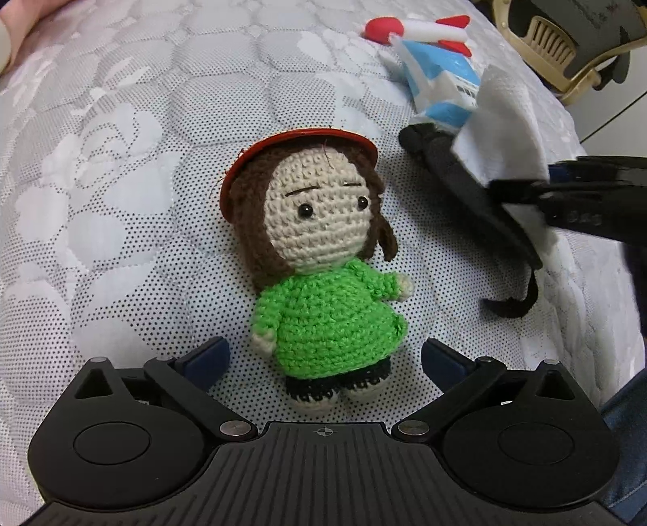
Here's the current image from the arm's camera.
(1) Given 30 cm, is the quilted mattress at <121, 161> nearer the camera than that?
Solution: Yes
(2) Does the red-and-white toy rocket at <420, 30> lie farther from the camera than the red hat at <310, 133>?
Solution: Yes
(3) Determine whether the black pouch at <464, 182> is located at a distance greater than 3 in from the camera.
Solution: Yes
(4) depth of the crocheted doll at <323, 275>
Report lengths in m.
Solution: 0.13 m
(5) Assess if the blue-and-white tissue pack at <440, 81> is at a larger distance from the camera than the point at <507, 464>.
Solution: Yes
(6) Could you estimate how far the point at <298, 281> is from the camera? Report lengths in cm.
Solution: 13 cm
